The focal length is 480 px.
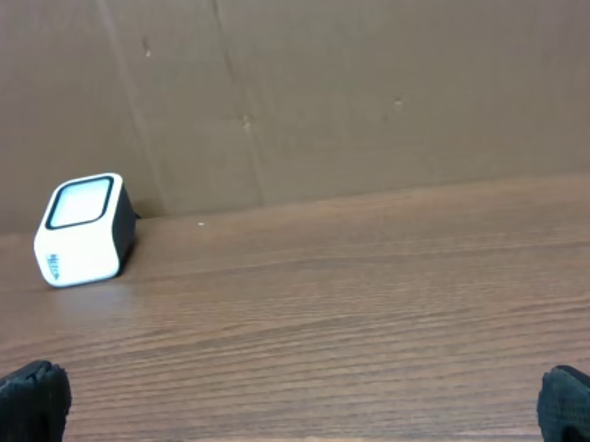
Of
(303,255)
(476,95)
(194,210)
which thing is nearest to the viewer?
(303,255)

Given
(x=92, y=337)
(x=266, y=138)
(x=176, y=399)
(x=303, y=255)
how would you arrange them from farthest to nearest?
(x=266, y=138) → (x=303, y=255) → (x=92, y=337) → (x=176, y=399)

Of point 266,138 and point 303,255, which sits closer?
point 303,255

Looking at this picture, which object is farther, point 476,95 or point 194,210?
point 194,210

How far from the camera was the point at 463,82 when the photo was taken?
1.810 ft

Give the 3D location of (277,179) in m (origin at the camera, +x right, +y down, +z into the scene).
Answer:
(-0.023, -0.056, 0.644)

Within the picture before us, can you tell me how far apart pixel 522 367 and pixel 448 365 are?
0.05 metres

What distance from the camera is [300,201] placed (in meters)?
0.65

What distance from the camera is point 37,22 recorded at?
0.60 meters

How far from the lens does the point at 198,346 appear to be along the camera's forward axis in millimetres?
413

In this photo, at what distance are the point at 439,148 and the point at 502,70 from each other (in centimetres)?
11.4

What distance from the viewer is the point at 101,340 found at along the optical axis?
449 millimetres

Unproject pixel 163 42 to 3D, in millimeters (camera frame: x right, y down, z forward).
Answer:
(-160, -219, 587)

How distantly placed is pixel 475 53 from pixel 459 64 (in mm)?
21

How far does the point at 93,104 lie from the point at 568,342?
603 millimetres

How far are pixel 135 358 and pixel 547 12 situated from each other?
0.55 m

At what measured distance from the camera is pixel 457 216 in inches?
20.79

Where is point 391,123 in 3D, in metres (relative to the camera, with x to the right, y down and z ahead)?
(0.119, -0.121, 0.588)

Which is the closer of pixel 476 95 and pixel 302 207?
pixel 476 95

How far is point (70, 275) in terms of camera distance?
549 millimetres

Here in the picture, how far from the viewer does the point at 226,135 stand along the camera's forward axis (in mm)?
629

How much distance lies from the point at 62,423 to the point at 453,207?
50.9 centimetres

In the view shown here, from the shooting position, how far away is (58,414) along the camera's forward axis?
9.3cm
